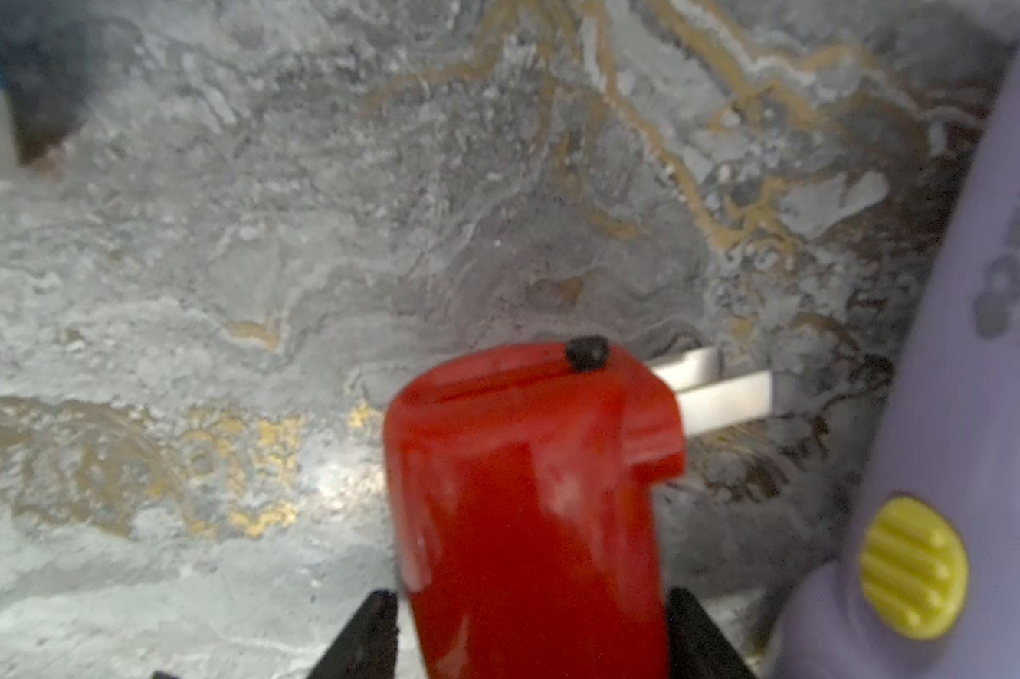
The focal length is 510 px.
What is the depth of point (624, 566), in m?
0.072
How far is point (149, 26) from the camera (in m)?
0.075
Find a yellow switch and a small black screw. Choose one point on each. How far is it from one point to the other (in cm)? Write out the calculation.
Yellow switch: pixel (915, 562), depth ~ 6.7 cm
Small black screw: pixel (588, 351), depth ~ 7.6 cm
Difference in the image plane ~ 4.9 cm
Depth difference = 7.6 - 6.7 = 0.9 cm
Total distance = sqrt(difference in the image plane**2 + depth difference**2) = sqrt(4.9**2 + 0.9**2) = 5.0 cm
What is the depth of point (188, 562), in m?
0.100
